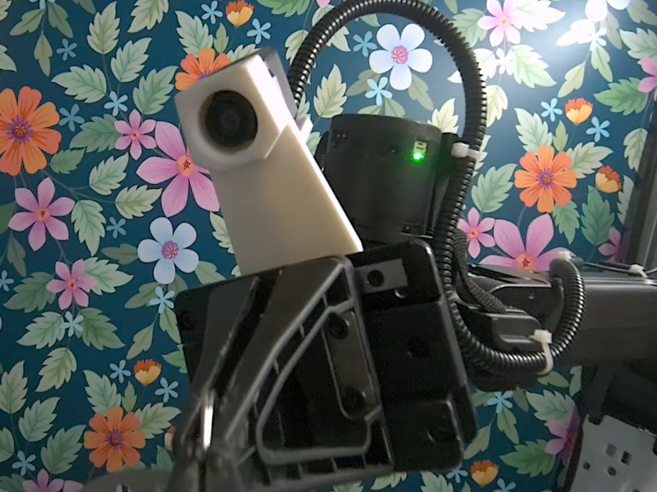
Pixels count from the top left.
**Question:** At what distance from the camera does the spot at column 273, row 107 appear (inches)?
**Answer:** Around 6.7 in.

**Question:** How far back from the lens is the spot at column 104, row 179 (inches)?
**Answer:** I'd say 24.4 in.

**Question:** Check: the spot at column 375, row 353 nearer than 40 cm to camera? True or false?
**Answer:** True

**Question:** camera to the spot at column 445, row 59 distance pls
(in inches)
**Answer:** Somewhere near 28.6 in.

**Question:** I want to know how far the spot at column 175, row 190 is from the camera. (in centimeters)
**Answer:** 64.8 cm from the camera.

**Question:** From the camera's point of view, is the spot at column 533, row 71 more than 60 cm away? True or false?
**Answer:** True

